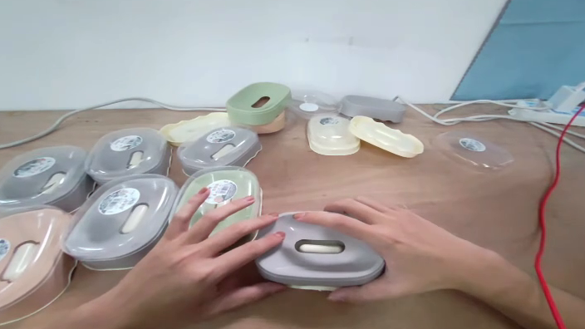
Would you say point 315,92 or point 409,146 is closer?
point 409,146

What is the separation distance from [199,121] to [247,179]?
262mm

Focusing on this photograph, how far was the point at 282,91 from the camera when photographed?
481mm

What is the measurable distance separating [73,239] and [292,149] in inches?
12.21

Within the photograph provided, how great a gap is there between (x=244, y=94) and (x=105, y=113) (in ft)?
1.03

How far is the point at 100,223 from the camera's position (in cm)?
32.3

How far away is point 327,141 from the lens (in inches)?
18.01

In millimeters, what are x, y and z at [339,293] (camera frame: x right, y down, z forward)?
(45, 158, 251)

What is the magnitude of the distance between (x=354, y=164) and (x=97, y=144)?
0.39 m

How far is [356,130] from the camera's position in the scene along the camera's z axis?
425 mm

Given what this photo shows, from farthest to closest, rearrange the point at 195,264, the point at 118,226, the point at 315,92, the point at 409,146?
1. the point at 315,92
2. the point at 409,146
3. the point at 118,226
4. the point at 195,264

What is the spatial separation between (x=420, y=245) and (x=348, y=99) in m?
0.39

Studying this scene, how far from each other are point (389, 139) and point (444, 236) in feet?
0.78

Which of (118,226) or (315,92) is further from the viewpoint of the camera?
(315,92)

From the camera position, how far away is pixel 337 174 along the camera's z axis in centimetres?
40.7

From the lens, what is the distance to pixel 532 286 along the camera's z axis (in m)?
0.21

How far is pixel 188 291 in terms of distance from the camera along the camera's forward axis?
222 mm

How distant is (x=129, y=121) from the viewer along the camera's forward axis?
544 millimetres

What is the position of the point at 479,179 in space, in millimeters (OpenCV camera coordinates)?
(286, 30, 384)

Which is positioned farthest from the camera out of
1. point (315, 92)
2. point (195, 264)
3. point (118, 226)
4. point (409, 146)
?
point (315, 92)

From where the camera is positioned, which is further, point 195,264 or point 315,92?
point 315,92

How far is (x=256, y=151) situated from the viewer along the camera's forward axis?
44.4 cm

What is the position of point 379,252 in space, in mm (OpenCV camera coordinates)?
(81, 107, 244)
